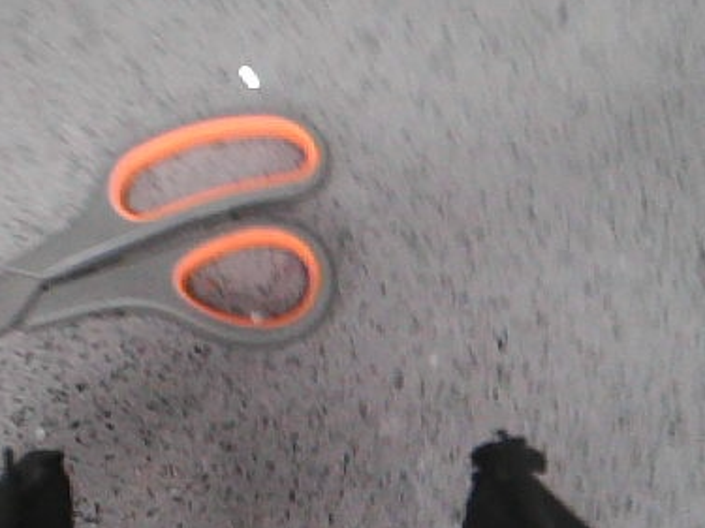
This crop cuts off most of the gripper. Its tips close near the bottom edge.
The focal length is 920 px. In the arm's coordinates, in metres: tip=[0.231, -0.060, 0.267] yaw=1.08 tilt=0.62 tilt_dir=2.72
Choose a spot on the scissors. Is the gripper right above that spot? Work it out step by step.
Scissors: pixel (109, 264)
Spot straight below the gripper: (275, 509)
Error right in the picture ≈ -0.052 m
Error up in the picture ≈ 0.071 m
Picture right, in the arm's axes = (cos(yaw), sin(yaw)) = (cos(1.08), sin(1.08)) = (0.471, 0.882)
Picture up, in the arm's axes = (-sin(yaw), cos(yaw)) = (-0.882, 0.471)
Move = error right * picture right + error up * picture up = -0.052 * (0.471, 0.882) + 0.071 * (-0.882, 0.471) = (-0.087, -0.012) m
Target = tip + move = (0.231, -0.060) + (-0.087, -0.012) = (0.144, -0.072) m
Length of the move = sqrt((-0.087)^2 + (-0.012)^2) = 0.088 m
Lined up (within 0.02 m)? 0.088 >= 0.02, so no
